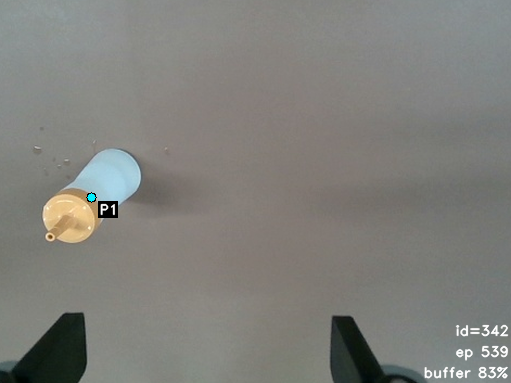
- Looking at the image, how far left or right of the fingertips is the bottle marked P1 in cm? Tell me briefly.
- Probably 13.7 centimetres left.
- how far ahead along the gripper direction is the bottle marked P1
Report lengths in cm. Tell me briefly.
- Something like 26.7 centimetres.
